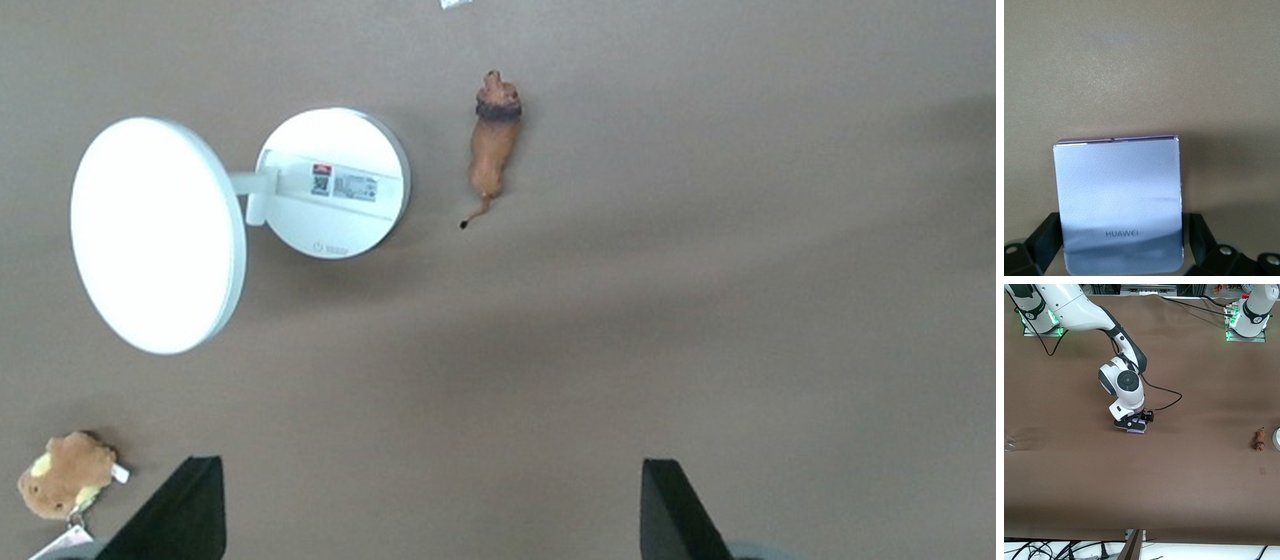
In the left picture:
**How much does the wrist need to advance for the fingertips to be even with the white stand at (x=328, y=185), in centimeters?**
39.6 centimeters

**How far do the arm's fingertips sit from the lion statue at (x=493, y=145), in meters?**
0.369 meters

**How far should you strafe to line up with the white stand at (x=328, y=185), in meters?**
left 0.108 meters

